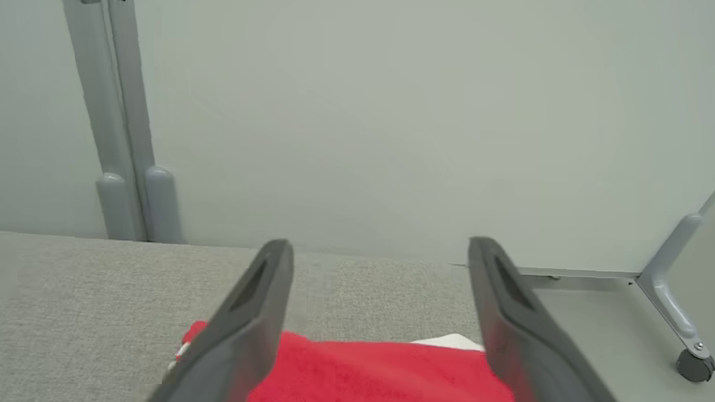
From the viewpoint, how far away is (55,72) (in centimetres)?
53.4

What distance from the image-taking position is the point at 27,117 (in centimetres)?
56.2

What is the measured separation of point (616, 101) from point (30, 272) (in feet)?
2.360

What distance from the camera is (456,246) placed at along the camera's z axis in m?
0.787

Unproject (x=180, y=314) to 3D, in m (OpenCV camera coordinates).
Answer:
(-0.120, 0.077, 0.302)

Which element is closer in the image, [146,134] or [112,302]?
[112,302]

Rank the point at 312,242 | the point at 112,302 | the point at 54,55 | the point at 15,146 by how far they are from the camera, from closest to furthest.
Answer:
the point at 112,302
the point at 54,55
the point at 15,146
the point at 312,242

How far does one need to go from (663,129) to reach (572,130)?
0.149m

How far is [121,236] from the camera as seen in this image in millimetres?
669

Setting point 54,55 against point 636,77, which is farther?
point 636,77

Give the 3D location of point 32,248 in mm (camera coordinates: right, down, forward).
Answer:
(-247, 37, 338)

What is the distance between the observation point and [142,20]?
20.58 inches

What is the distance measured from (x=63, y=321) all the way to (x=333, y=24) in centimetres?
42.4

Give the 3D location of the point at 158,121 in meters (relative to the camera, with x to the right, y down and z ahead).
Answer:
(-0.263, -0.106, 0.598)

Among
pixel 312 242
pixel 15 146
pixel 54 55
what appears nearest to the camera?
pixel 54 55

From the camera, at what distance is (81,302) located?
0.297 metres

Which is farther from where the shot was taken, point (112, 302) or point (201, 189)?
point (201, 189)

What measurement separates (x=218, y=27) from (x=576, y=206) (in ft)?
2.036

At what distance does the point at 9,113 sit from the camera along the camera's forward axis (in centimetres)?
55.5

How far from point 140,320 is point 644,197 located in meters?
0.795

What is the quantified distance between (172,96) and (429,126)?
34.8cm

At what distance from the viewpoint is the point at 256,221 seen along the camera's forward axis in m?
0.717

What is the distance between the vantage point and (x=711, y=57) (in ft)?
2.007
